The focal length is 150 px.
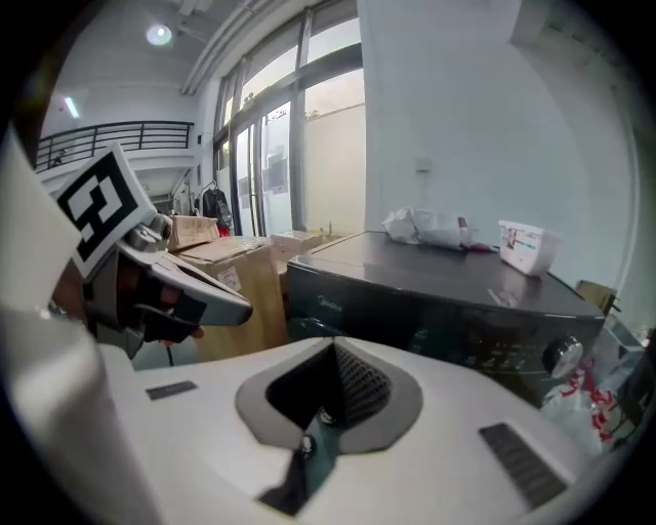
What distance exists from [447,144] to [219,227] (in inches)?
117.73

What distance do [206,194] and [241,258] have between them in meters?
2.528

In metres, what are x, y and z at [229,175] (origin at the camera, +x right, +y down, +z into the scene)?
(-1.945, -1.561, 2.357)

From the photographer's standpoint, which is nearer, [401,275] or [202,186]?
[401,275]

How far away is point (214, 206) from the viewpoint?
2127 mm

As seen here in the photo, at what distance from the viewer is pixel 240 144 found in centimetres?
206.3

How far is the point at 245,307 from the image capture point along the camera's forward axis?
12.6 centimetres

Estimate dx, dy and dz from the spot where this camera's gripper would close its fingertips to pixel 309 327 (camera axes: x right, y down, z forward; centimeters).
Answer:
(-3.7, 7.2, 16.1)

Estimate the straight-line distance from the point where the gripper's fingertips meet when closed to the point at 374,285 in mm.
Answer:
106

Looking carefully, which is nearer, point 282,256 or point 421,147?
point 421,147

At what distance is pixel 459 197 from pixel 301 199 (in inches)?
60.84

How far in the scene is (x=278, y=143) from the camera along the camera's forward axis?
1671 millimetres

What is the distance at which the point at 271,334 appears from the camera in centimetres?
72.2

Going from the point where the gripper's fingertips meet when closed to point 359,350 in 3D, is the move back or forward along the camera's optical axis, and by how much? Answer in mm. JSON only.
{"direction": "back", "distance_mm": 22}

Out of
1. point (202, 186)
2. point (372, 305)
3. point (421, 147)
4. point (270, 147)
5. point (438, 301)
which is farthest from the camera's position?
point (202, 186)

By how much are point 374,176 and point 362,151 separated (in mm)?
498

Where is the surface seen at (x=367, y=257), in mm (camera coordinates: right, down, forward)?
(66, -3, 295)

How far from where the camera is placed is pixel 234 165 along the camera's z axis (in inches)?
88.83

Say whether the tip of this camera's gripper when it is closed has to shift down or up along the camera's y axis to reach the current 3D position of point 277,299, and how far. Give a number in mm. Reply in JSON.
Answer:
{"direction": "down", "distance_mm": 162}

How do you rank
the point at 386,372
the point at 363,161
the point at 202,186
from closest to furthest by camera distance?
the point at 386,372 → the point at 363,161 → the point at 202,186

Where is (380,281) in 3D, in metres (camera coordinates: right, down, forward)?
(0.063, 0.029, 0.197)

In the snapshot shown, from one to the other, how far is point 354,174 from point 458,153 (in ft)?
2.886

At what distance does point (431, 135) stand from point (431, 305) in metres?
1.087

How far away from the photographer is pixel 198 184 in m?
2.711

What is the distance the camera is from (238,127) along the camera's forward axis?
196.5 centimetres

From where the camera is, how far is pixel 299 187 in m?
1.693

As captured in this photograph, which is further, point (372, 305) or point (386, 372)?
point (372, 305)
